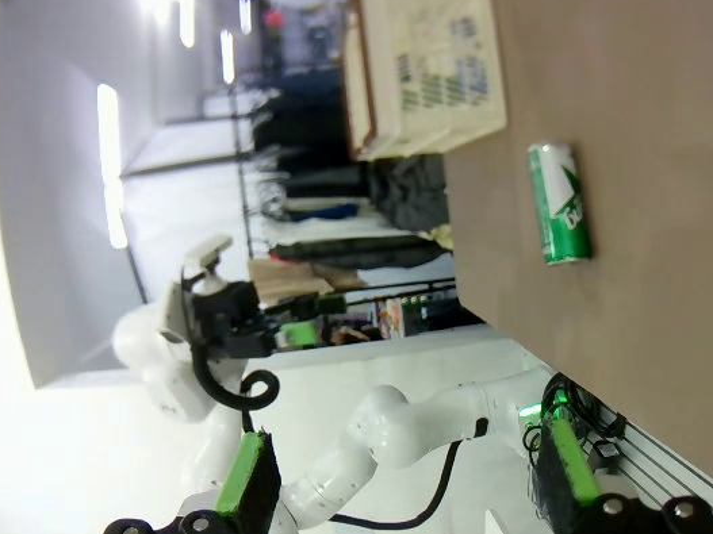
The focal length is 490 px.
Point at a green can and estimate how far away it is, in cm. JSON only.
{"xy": [560, 202], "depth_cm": 49.0}
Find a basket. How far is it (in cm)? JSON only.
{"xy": [425, 64], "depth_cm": 64.1}
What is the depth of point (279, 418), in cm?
158.1
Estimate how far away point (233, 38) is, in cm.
236.6
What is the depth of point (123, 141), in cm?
236.0
